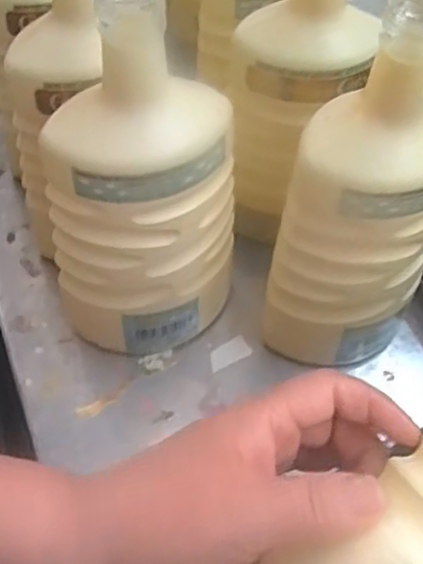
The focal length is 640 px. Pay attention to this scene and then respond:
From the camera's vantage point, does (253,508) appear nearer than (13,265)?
Yes

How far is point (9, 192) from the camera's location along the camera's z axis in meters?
0.513

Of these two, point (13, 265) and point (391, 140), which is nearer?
point (391, 140)

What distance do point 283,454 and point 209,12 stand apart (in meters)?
0.288

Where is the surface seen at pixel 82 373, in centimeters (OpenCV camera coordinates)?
(-8.2, 5.3, 43.5)

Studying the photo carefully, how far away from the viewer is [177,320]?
416mm

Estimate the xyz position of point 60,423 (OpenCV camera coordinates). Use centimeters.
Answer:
(-9.1, 8.0, 42.0)

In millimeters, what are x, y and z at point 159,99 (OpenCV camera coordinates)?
(-25, -87, 294)

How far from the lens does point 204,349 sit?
0.446 metres

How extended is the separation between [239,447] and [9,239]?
27.4cm

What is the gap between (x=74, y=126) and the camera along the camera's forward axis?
30.8 centimetres

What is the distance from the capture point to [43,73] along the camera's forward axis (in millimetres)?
340

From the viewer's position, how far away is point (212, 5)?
41.5cm

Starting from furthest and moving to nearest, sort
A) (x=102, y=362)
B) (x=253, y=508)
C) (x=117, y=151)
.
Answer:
(x=102, y=362)
(x=117, y=151)
(x=253, y=508)

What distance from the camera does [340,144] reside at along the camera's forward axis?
30.1 cm

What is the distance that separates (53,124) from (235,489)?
0.605ft

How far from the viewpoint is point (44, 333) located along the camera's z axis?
44.9cm

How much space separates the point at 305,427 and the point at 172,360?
5.78 inches

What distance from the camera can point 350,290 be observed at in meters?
0.368

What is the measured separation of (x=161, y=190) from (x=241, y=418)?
0.111 meters

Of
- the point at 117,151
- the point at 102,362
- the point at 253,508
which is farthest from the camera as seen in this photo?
the point at 102,362

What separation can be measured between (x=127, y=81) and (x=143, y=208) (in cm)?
6.6

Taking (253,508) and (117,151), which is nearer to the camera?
(253,508)
